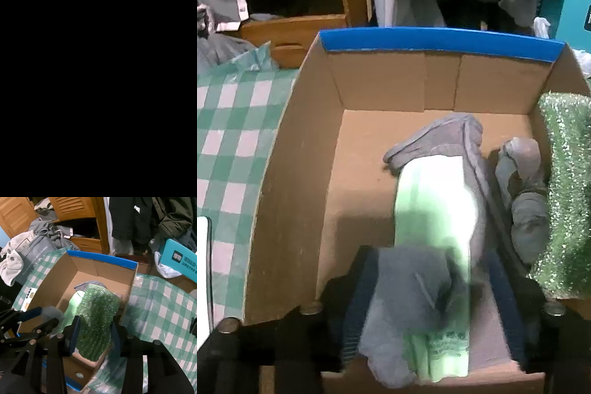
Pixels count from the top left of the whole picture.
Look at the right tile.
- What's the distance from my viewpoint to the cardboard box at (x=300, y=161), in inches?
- 8.6 inches.
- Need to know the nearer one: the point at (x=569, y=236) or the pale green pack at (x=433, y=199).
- The point at (x=569, y=236).
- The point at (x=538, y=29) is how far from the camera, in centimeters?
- 40.7 centimeters.
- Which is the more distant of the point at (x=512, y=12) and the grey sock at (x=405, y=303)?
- The point at (x=512, y=12).
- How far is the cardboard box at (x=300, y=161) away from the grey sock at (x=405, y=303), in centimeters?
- 13.2 centimeters.
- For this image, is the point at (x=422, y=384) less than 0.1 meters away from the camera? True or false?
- False.
